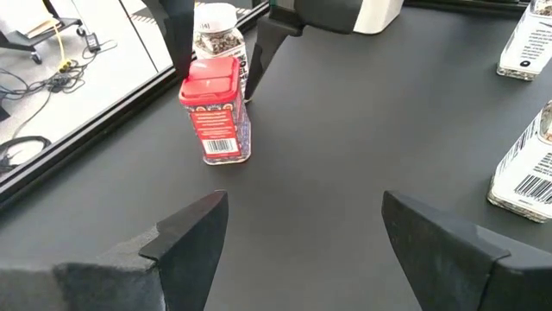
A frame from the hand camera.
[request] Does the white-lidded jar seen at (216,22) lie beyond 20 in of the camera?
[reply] no
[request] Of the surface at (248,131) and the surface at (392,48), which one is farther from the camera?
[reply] surface at (392,48)
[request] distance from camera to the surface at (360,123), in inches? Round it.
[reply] 12
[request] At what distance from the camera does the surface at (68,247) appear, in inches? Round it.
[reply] 9
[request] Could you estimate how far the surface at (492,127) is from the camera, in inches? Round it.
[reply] 12
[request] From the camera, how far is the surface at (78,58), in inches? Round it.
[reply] 92
